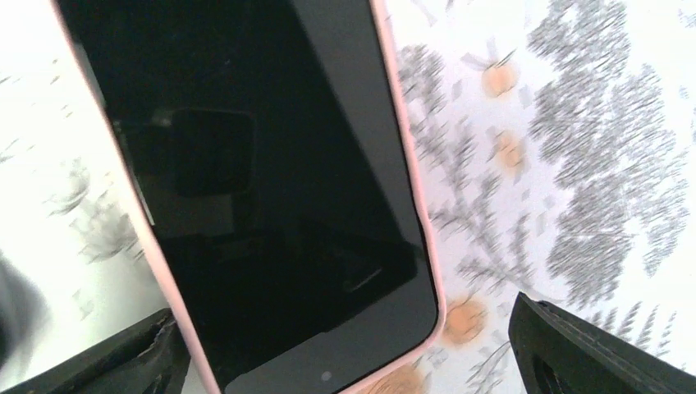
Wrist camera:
Aiming the tool tip at the phone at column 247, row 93 without moving forward requires 1.2 in to the left and 2.2 in up.
Measured from the fingertips, the pink case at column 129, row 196 is 2.7 in away.
The estimated depth of the phone from the camera is 3.8 in.
